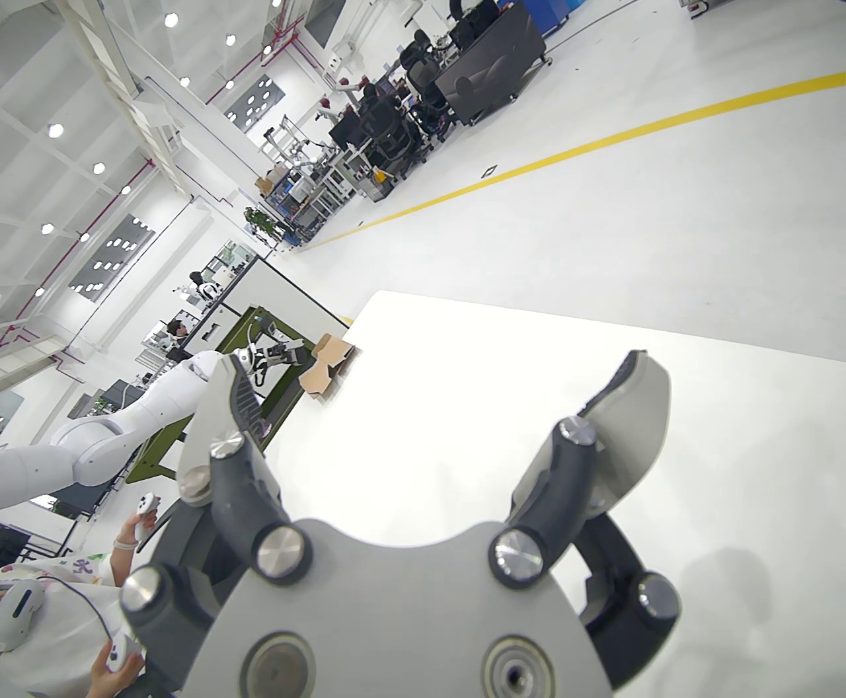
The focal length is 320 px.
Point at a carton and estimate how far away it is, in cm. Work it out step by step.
Location: (327, 364)
Edges: (305, 392), (338, 339)
Size in pixels = √((338 − 305)² + (392 − 339)²) = 62 px
Physical size ≈ 14.8 cm
Distance = focal length × physical size / size in pixels = 320 × 14.8 / 62 = 76.4 cm
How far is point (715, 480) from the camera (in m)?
0.21
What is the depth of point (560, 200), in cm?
166.4
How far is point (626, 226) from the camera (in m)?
1.24
